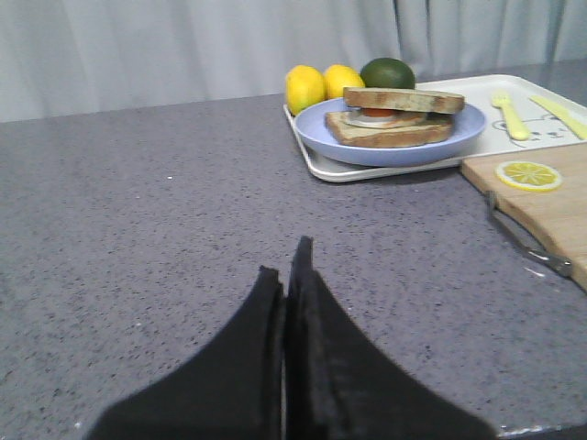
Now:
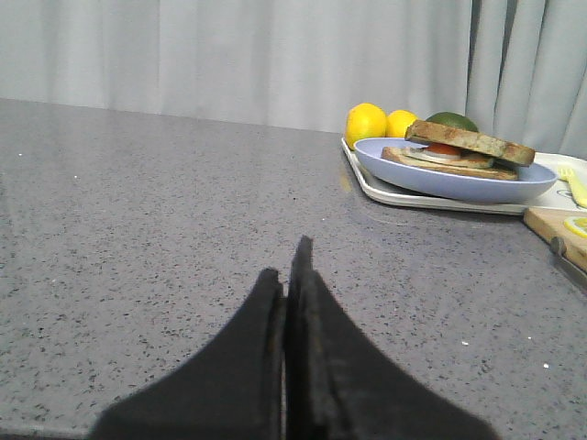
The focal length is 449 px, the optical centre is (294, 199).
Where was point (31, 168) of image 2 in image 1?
out of view
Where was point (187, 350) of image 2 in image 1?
hidden
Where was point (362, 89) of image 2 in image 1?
[295, 44]
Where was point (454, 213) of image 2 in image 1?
[398, 176]
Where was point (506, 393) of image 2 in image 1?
[447, 377]
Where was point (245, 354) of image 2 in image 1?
on the gripper
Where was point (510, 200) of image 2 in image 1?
[445, 156]
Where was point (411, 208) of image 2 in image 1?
[357, 181]
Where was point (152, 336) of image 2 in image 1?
hidden
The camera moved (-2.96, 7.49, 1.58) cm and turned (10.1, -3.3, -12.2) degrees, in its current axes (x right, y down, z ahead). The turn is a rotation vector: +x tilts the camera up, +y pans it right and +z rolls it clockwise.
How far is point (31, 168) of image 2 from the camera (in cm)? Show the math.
Match in image 1: out of view, so can't triangulate
Depth by eye ≈ 47.2 cm
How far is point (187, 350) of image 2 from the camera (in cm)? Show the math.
Match in image 1: hidden, so can't triangulate
Depth by eye ≈ 23.7 cm
